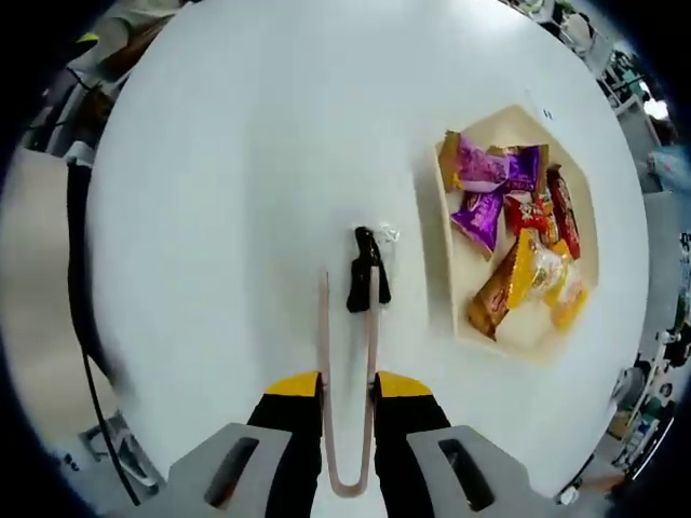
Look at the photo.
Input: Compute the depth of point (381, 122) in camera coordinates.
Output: Around 143 mm.
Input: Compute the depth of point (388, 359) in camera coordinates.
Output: Around 148 mm.
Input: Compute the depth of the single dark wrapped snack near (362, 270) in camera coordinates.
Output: Around 139 mm.
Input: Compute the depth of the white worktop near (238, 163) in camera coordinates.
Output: Around 140 mm.
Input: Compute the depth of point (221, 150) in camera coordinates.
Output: Around 139 mm.
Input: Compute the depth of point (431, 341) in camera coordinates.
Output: Around 149 mm.
